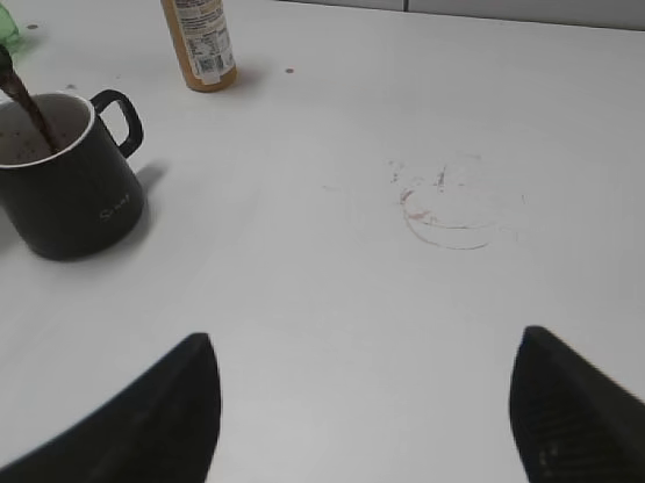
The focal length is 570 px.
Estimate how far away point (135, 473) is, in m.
0.080
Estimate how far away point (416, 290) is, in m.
0.391
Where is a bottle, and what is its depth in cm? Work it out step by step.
Location: (198, 23)
Endpoints: (174, 48), (229, 37)
Span in pixels = √((229 - 174)² + (48 - 37)²) = 56 px
Real span ≈ 4.9 cm
Distance from the camera = focal length · real span / span in pixels = 570 · 4.9 / 56 = 49.9 cm
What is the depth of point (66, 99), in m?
0.399
